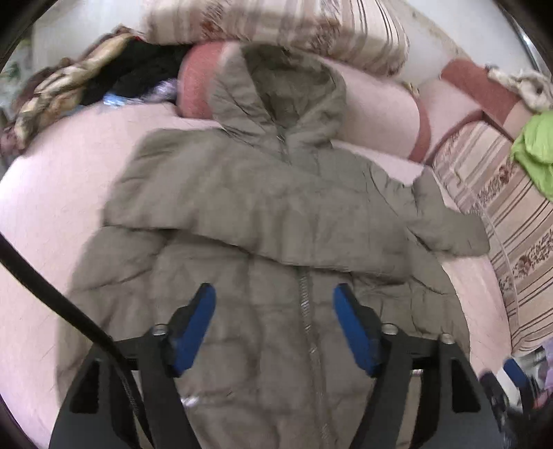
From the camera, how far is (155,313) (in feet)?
0.523

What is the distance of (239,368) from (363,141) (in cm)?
65.9

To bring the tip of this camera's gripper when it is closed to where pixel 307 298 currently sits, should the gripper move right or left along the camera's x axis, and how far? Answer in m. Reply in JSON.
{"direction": "right", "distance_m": 0.033}

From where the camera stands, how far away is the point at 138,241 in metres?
0.192

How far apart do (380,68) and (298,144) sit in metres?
0.454

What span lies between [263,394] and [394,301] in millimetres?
181

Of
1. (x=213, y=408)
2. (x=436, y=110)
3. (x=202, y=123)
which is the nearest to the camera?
(x=213, y=408)

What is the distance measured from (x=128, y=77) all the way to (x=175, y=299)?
67.5 centimetres

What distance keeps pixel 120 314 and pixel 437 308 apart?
382 mm

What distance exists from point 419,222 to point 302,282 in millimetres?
262

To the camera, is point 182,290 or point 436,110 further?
point 436,110

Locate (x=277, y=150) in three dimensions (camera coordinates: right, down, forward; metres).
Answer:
(0.004, -0.146, 0.366)

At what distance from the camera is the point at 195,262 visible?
7.87 inches

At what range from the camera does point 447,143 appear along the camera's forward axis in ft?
1.800

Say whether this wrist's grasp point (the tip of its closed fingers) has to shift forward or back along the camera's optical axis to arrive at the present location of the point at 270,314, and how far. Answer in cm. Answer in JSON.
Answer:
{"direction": "forward", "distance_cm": 5.5}

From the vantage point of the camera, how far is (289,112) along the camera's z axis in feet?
1.472

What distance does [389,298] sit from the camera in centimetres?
21.9

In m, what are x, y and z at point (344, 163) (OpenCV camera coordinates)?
(0.139, -0.136, 0.396)

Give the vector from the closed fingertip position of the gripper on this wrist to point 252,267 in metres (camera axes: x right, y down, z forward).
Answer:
(-0.024, 0.003, 0.085)

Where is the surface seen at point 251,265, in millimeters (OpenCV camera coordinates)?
(-25, 36, 217)

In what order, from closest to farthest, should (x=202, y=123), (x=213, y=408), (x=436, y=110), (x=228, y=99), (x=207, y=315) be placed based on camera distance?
(x=207, y=315)
(x=213, y=408)
(x=228, y=99)
(x=202, y=123)
(x=436, y=110)

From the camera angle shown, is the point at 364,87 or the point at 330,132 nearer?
the point at 330,132

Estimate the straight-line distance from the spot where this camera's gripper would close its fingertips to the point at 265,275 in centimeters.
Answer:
8.4

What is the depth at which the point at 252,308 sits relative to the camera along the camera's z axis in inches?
7.29

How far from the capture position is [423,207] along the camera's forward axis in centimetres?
32.6

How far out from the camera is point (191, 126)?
43.2 centimetres

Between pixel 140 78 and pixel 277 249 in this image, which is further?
pixel 140 78
